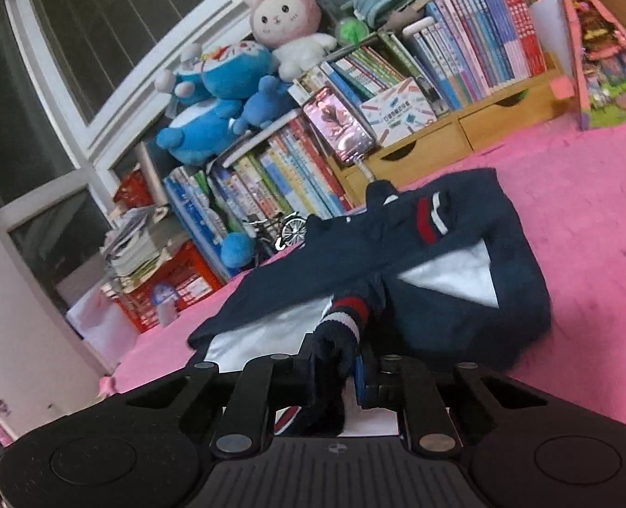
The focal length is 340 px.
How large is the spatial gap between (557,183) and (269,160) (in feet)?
1.801

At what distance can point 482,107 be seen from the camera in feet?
1.713

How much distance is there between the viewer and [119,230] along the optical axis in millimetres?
732

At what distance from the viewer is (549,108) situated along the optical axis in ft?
1.562

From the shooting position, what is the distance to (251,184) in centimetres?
72.6

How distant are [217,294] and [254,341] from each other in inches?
14.94

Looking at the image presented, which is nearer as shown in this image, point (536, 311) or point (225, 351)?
point (536, 311)

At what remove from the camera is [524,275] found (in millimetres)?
231

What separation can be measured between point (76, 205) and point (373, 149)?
36.45 inches

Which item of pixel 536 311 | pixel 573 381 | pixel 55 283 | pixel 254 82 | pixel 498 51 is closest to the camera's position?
pixel 573 381

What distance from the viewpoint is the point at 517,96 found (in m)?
0.493

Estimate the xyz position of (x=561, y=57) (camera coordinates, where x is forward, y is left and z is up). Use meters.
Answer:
(0.416, -0.428, 0.352)

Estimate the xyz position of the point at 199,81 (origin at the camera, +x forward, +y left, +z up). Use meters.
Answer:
(0.637, 0.245, 0.363)

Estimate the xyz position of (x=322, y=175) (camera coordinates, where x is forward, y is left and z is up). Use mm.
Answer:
(683, -17, 158)

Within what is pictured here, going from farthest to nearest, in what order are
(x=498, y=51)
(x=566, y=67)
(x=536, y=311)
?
(x=498, y=51), (x=566, y=67), (x=536, y=311)

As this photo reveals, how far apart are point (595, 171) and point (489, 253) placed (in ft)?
0.611

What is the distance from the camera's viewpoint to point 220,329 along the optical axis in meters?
0.490

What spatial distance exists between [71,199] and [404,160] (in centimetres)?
99.3

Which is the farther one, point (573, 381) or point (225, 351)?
point (225, 351)

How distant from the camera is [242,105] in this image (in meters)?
0.676

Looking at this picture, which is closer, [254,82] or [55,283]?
[254,82]

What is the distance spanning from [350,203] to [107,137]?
0.801 m

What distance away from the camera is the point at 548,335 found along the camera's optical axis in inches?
7.42
